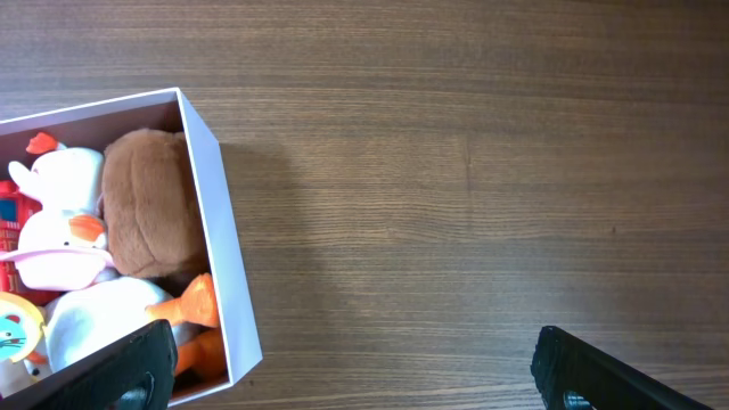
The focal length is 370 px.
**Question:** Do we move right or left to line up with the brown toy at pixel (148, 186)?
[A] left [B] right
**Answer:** [A] left

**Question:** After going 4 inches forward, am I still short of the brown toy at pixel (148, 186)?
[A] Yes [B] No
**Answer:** [A] Yes

